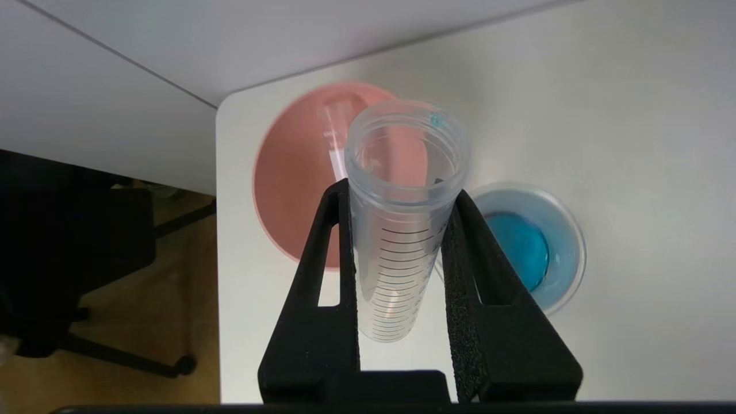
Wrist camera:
Operator: Depth to the pink bowl @ [282, 189], please. [metres] Roughly is fine. Digits only.
Robot: 0.33
Operator: How far is pixel [615, 106] located from the pink bowl @ [282, 189]? [metres] Roughly is fine. Digits only.
Robot: 0.29
Operator: Pixel [253, 25] from pixel [89, 335], distance? [metres] Roughly is fine. Digits only.
Robot: 1.68
Operator: Pixel [516, 122] to pixel [302, 184], how far? [metres] Roughly is fine. Digits only.
Robot: 0.20
Operator: Looking at this photo, what's the depth of pixel [317, 328]? [metres] Roughly is fine. Digits only.
Robot: 0.07
Operator: distance camera pixel [615, 106]
[metres] Roughly is fine. Digits only.
Robot: 0.30
Operator: checking depth order, pixel [516, 122] or pixel [89, 335] nearer the camera?
Robot: pixel [516, 122]
